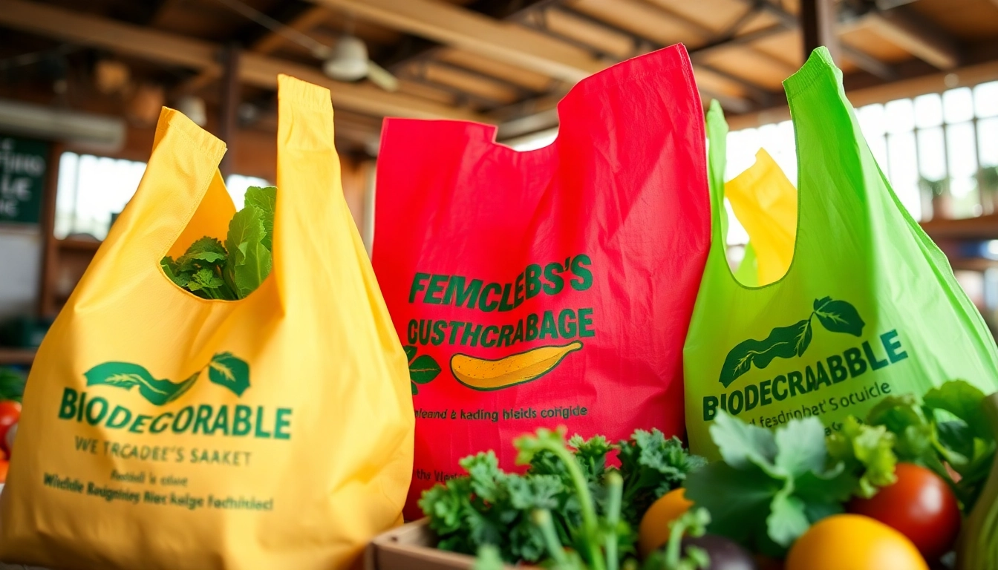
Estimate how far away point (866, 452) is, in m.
0.47
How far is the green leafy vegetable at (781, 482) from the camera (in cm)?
47.9
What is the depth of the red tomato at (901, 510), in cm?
46.4
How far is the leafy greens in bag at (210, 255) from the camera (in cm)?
72.9
